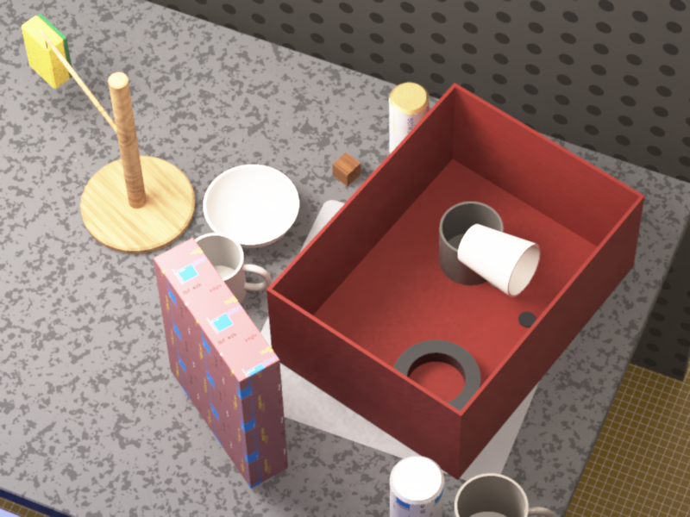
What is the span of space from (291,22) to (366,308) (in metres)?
0.579

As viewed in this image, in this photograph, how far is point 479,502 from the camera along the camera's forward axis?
3026 millimetres

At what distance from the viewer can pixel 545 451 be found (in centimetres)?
310.0

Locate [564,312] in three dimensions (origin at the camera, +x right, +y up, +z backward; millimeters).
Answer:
(278, -68, -3078)

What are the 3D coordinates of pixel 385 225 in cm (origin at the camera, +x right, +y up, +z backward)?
(5.4, 4.5, -325.6)

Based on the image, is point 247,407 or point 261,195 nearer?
point 247,407

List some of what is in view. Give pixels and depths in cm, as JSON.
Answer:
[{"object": "cup", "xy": [500, 258], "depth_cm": 308.6}, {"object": "block", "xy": [346, 169], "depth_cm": 330.5}]

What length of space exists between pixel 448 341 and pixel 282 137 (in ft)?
1.355

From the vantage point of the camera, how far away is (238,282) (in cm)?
318.1

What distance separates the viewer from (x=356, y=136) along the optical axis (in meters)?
3.368

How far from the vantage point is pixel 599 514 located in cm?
384.3

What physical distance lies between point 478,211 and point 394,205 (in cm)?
11.3

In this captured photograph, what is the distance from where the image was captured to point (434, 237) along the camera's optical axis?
3.272m

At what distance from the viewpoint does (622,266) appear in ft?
10.487

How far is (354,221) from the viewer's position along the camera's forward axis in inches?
124.11

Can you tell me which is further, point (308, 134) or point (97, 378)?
point (308, 134)

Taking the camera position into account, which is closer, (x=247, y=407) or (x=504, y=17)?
(x=247, y=407)

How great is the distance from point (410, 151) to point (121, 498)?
58.9 cm
